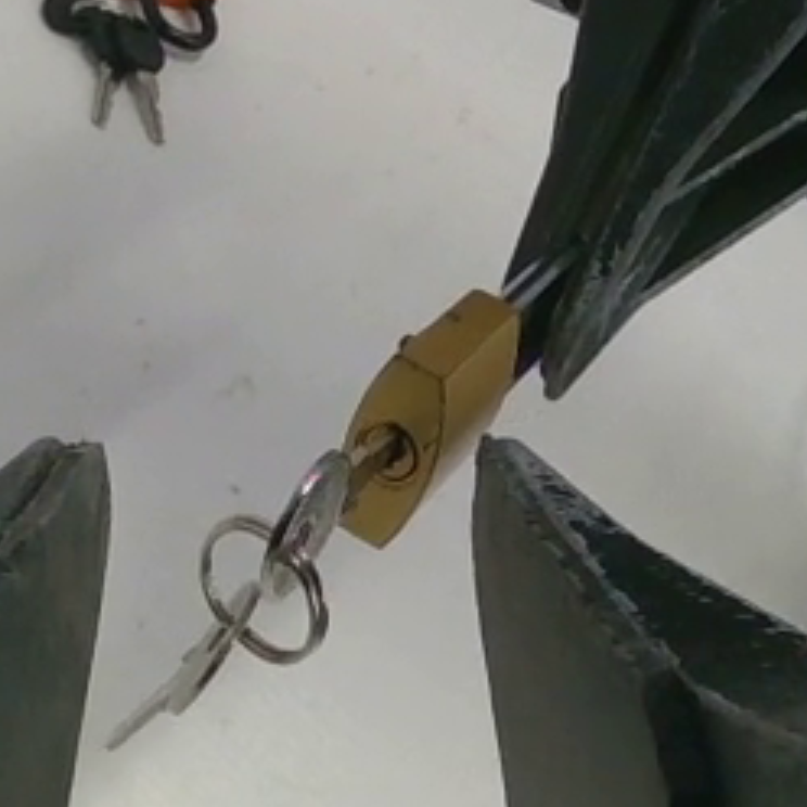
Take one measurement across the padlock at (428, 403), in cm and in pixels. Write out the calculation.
Real size ≈ 3.8 cm
Opposite edges: (342, 525), (503, 300)
Apparent size = √((503 - 342)² + (525 - 300)²) = 277 px
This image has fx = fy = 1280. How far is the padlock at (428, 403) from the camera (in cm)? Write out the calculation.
Depth = focal length · real size / apparent size = 1280 · 3.8 / 277 = 17.6 cm
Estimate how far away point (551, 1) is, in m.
0.270
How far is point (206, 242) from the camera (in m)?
0.444
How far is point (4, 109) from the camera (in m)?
0.436
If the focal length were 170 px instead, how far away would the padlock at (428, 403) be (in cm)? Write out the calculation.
Depth = focal length · real size / apparent size = 170 · 3.8 / 277 = 2.3 cm
